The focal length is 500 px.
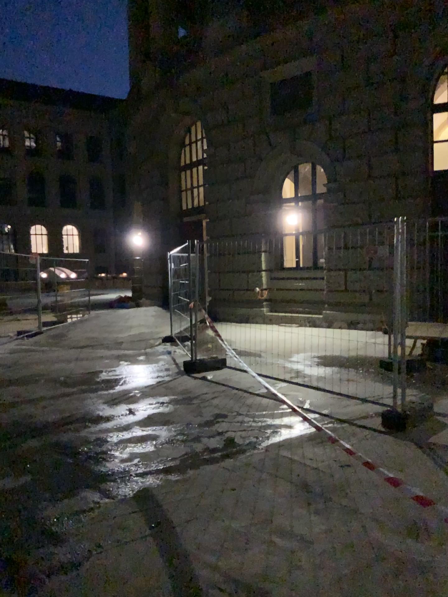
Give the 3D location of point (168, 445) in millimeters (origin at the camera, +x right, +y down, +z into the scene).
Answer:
(-463, 1291, 4180)

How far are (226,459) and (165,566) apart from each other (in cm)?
144

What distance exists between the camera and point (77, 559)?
2525 millimetres

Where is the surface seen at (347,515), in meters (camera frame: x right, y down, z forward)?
(0.74, 1.32, 2.94)

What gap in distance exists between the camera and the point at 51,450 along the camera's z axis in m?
4.08

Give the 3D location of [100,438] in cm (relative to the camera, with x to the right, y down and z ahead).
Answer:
(-107, 128, 434)

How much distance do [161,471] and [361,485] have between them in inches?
56.0

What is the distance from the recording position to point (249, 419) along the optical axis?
4859mm

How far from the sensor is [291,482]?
3.43 meters

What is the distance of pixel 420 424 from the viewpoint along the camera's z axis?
4.52 m

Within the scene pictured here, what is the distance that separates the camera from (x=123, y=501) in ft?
10.4

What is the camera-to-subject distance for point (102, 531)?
2791mm

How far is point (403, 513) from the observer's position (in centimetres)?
295

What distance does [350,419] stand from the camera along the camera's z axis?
4.75 m
